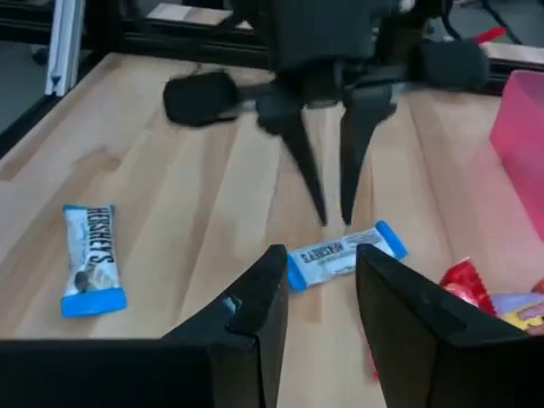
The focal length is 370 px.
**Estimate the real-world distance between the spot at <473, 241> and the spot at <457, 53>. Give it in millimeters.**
148mm.

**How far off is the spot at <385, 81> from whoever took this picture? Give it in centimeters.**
21.7cm.

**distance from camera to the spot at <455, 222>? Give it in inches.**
11.5in.

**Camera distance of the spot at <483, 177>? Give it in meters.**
0.334m.

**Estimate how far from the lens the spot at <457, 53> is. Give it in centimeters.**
20.2cm.

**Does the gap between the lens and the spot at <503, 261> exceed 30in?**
No.

